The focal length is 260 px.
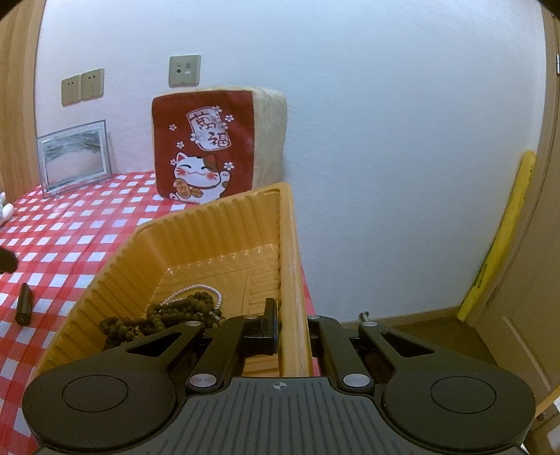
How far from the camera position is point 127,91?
1.771 feet

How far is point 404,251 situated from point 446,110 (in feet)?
1.821

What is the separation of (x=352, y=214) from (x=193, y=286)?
0.680 m

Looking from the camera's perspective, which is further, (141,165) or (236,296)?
(141,165)

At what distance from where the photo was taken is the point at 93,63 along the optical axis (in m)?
0.467

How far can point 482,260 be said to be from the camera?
40.85 inches

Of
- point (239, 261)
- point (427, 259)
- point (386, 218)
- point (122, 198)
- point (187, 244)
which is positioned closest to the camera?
point (239, 261)

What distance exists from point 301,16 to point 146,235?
2.139 feet

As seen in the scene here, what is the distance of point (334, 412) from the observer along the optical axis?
0.045 m

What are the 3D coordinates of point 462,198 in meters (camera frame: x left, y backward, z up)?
(-0.724, -0.837, 0.171)

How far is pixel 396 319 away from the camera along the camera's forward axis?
1.158 meters

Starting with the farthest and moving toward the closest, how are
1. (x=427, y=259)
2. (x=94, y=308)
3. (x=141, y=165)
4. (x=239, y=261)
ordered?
(x=427, y=259) > (x=141, y=165) > (x=239, y=261) > (x=94, y=308)

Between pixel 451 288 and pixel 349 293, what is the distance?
596 millimetres

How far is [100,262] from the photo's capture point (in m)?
0.314

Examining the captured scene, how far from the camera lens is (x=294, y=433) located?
40 millimetres

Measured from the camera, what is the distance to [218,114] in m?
0.392

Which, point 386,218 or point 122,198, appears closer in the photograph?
point 122,198

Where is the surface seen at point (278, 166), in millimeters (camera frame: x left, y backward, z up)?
(2, -566, 168)

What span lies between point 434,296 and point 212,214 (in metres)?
1.221

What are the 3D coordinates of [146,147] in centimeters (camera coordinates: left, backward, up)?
(37.2, -63.3, 26.5)

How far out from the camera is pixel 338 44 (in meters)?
0.543

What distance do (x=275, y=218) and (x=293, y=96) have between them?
49.7 cm

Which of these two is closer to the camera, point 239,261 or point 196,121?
point 239,261
